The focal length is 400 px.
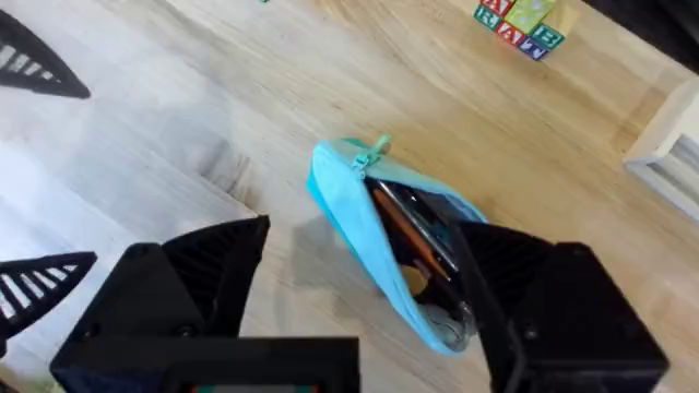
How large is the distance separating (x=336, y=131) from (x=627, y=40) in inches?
13.53

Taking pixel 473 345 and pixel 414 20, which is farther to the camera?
pixel 414 20

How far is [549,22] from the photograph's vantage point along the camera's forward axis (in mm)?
388

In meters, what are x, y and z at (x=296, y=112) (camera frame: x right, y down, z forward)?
(-0.063, -0.086, 0.440)

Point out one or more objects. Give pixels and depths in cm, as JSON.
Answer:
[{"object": "pens", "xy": [414, 235], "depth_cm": 38.8}]

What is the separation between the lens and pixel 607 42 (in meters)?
0.450

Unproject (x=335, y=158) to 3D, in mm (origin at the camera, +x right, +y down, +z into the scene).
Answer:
(-16, -28, 353)

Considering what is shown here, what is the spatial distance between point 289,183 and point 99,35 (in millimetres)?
272

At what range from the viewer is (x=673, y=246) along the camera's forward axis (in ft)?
1.414

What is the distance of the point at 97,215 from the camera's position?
428 mm

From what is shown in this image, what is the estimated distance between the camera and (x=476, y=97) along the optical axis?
0.443 m

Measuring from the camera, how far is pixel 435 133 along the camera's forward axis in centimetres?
43.9

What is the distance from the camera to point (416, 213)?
392 millimetres

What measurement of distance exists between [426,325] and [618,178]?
28.3 centimetres

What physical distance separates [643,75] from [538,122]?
0.433 feet

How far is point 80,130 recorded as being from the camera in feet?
1.430
